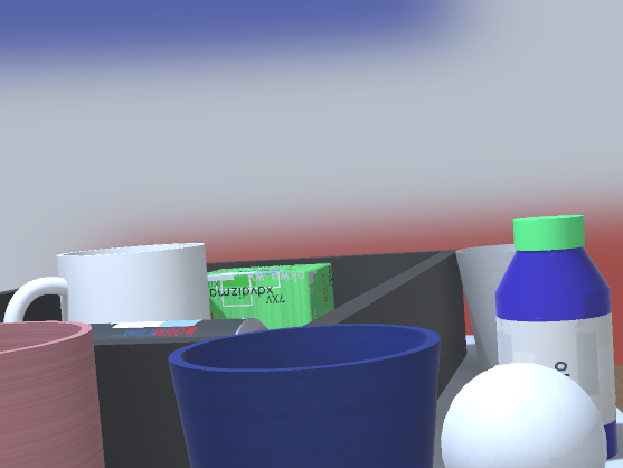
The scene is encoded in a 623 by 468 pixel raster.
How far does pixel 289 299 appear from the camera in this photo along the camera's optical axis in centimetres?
60.7

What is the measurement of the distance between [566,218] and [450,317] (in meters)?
0.211

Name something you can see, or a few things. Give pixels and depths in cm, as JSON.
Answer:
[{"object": "bottle", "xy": [559, 310], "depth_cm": 38.7}, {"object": "ball", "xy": [524, 446], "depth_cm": 29.9}]

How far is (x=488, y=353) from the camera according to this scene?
0.603 meters

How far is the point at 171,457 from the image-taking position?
31.6cm

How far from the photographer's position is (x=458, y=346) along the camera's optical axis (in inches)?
24.61

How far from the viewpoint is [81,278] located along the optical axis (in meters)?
0.537

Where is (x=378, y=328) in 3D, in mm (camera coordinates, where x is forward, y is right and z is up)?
(259, 18, -26)

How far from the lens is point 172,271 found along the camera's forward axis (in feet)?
1.775

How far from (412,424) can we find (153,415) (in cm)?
12.8

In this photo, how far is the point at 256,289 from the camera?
0.612m

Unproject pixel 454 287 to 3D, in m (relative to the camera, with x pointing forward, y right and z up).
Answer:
(0.625, 0.095, -0.035)

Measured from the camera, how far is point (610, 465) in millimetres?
387
